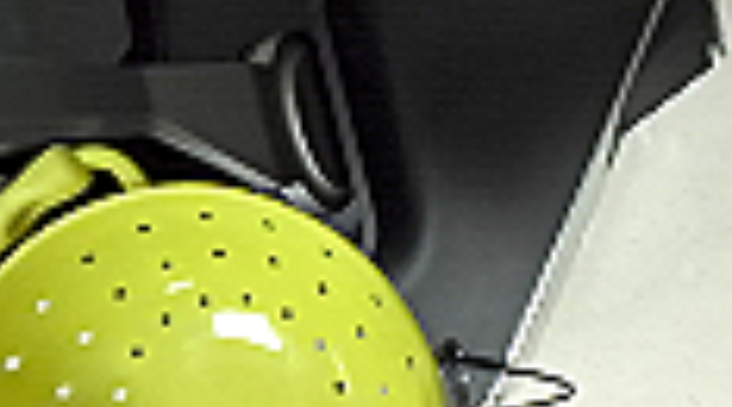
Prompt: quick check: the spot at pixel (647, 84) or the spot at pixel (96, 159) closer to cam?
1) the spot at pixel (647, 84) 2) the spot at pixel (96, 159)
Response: 2) the spot at pixel (96, 159)

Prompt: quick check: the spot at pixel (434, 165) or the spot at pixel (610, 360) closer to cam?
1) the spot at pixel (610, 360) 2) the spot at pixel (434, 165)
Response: 2) the spot at pixel (434, 165)

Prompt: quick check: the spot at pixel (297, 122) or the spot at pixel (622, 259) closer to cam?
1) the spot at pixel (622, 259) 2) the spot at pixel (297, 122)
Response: 2) the spot at pixel (297, 122)

